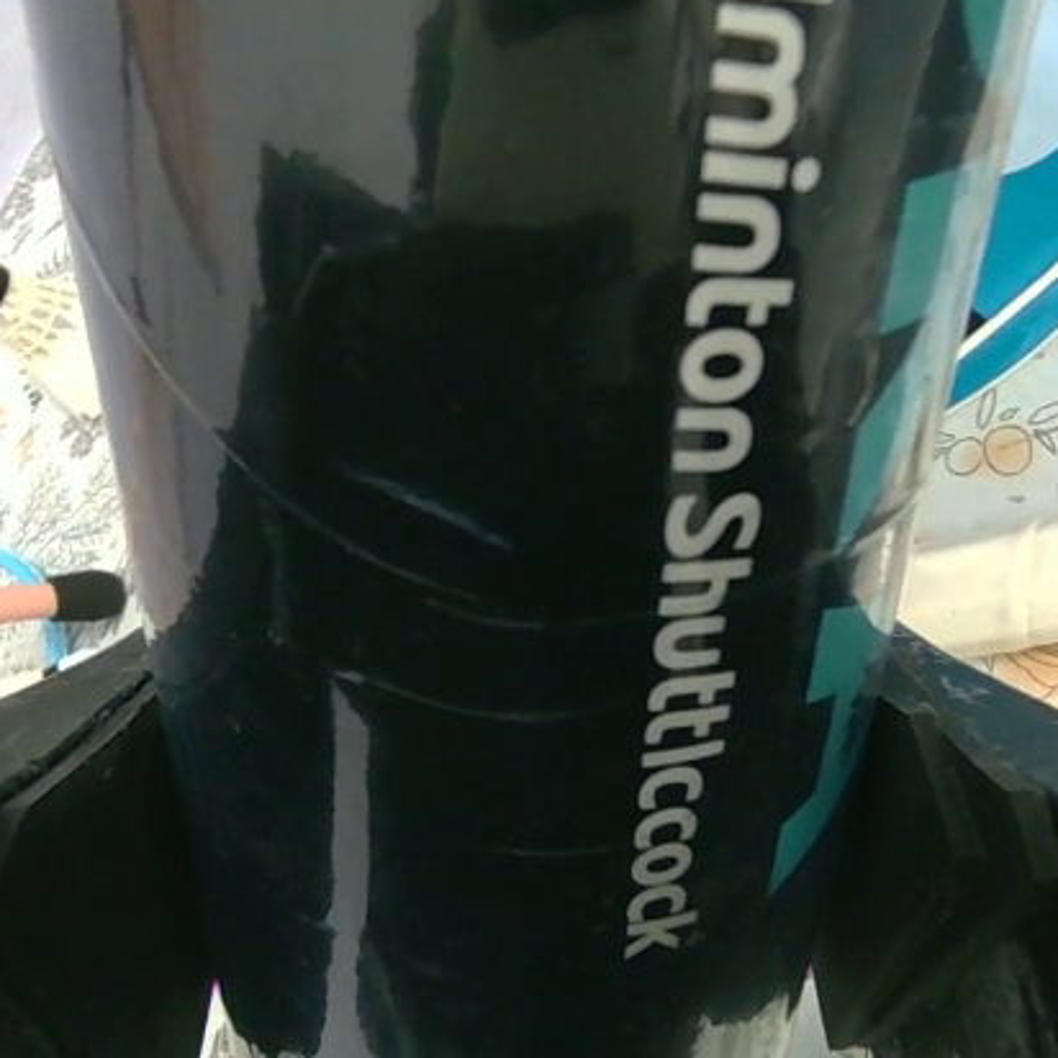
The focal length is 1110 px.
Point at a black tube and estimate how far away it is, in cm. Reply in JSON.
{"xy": [502, 88], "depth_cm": 5.4}
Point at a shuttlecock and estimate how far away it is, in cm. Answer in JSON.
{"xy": [26, 306], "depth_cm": 44.8}
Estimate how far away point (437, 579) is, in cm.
6.7
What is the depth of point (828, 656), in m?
0.079
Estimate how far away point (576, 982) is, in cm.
8.3
